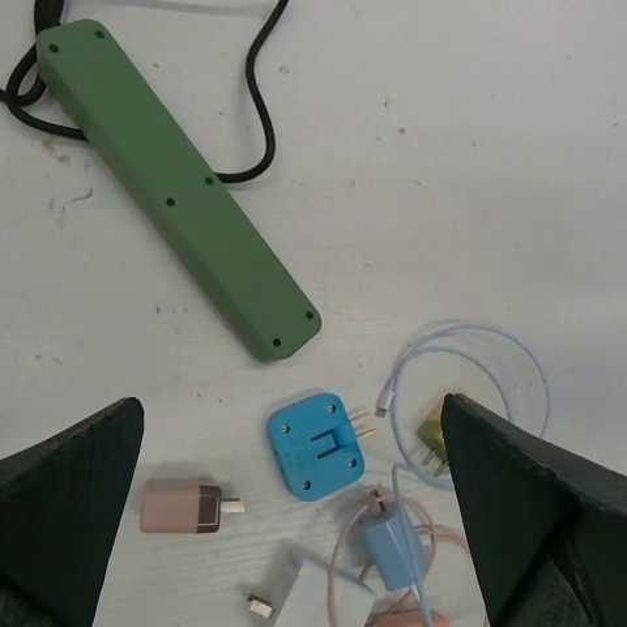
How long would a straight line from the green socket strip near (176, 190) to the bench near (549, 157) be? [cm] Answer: About 34.8 centimetres.
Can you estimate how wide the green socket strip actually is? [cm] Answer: About 5.2 centimetres.
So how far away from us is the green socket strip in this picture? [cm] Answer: About 32.0 centimetres.
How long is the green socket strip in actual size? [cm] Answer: About 24.8 centimetres.
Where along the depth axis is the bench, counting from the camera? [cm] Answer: About 47.4 centimetres.
